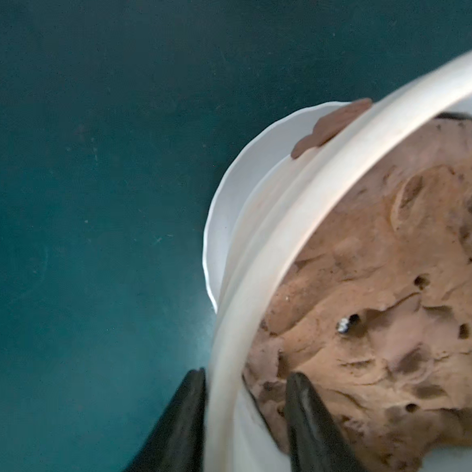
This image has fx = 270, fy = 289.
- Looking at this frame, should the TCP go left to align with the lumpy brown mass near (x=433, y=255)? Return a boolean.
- False
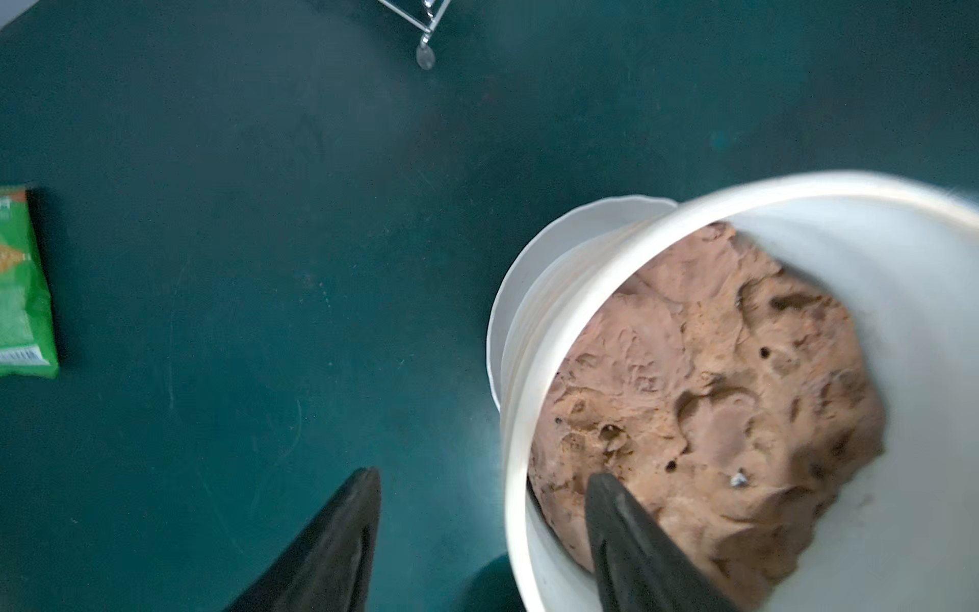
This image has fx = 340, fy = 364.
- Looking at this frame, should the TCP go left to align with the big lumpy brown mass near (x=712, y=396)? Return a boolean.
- False
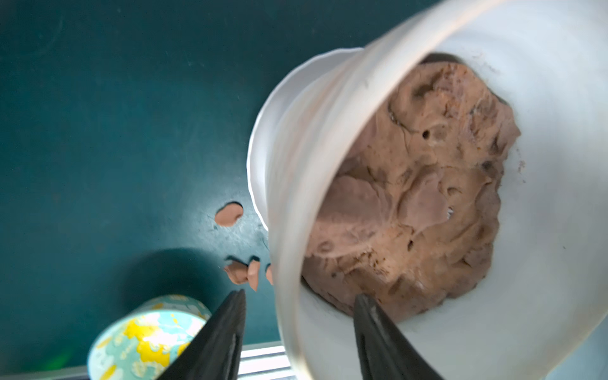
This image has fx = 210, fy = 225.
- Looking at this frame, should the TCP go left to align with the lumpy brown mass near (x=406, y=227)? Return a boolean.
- False
